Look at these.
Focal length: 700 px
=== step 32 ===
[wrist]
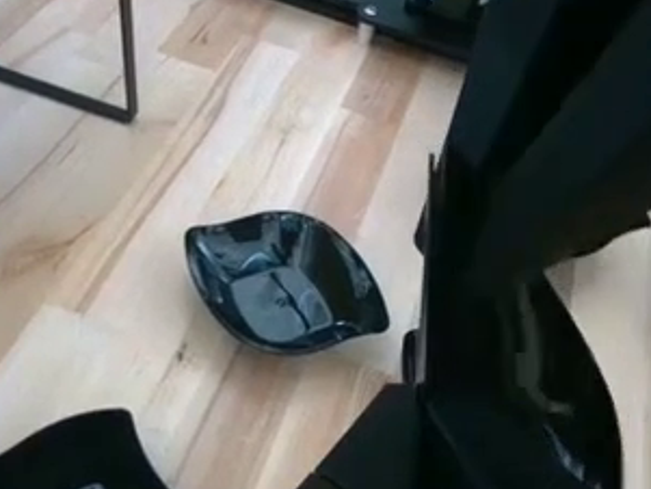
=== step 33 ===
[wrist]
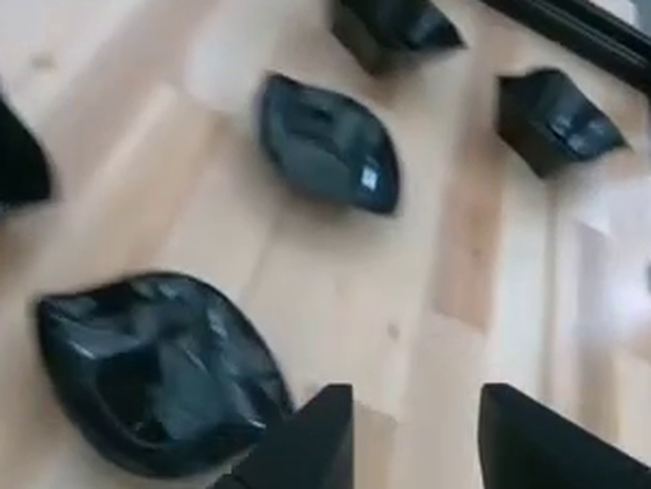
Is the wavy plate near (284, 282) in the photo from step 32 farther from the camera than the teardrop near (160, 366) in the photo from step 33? Yes.
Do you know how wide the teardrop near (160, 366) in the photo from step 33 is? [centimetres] Roughly 8.1 cm.
